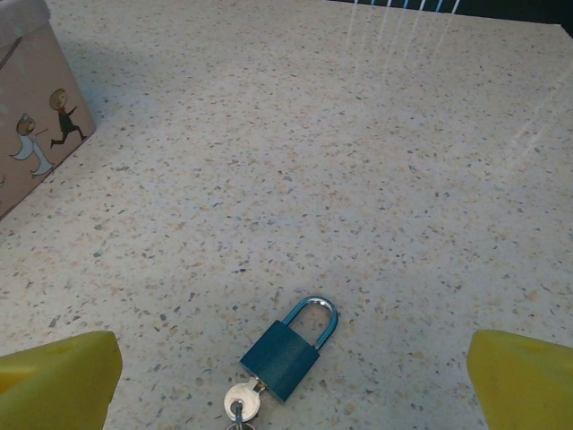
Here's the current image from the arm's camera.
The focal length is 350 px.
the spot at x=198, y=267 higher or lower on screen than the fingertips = higher
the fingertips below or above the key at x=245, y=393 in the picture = above
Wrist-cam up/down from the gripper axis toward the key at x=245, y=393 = down
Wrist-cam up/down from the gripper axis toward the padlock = down
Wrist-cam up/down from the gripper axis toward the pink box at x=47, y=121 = up
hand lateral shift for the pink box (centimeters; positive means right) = -13.6
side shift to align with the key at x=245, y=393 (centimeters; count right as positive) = -1.8
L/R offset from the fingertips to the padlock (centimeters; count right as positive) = -0.4
